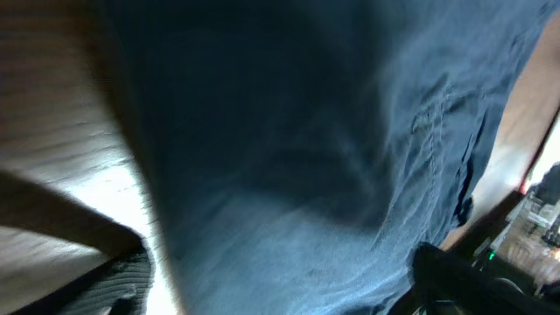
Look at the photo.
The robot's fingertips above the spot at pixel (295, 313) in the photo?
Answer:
yes
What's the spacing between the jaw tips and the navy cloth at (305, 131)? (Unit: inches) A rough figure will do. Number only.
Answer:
2
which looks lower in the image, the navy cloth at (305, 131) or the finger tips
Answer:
the finger tips
